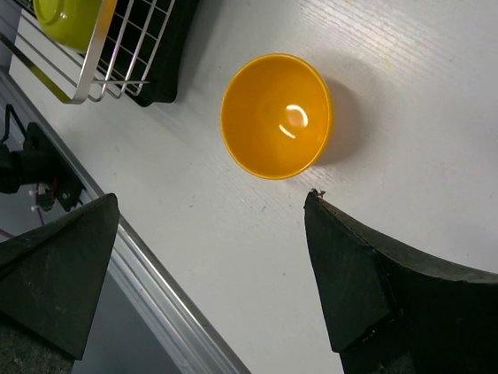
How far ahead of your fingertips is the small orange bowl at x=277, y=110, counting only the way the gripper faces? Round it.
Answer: 18 centimeters
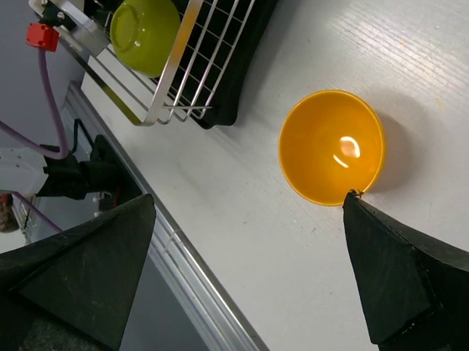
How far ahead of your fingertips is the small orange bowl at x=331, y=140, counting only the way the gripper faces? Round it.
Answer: 16 centimeters
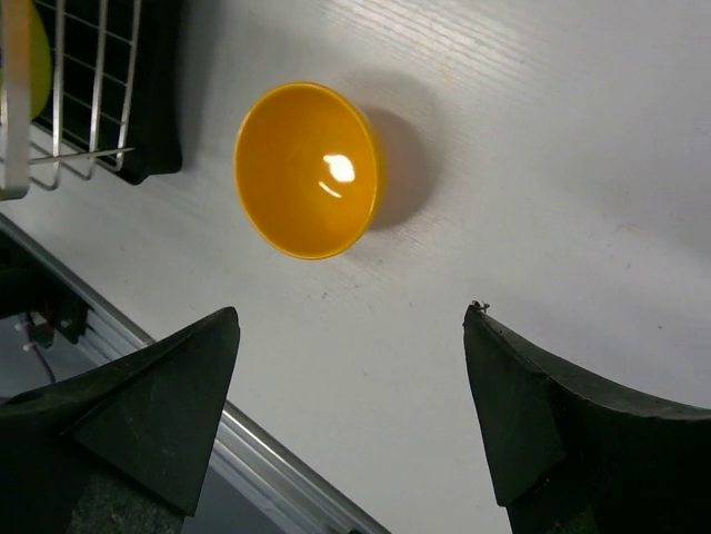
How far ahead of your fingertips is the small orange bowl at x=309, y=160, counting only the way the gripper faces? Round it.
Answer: 18 centimeters
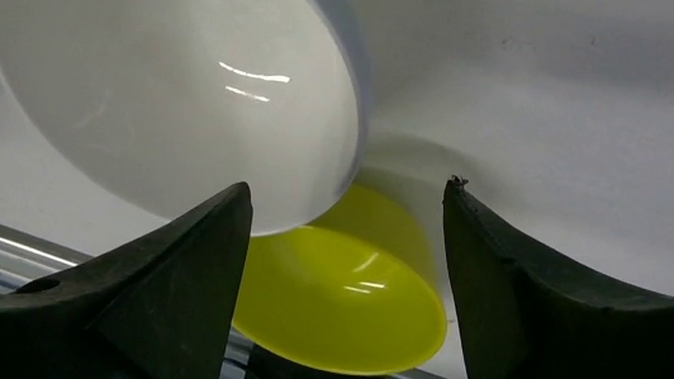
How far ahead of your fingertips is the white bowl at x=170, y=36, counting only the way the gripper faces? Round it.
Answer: 8 centimeters
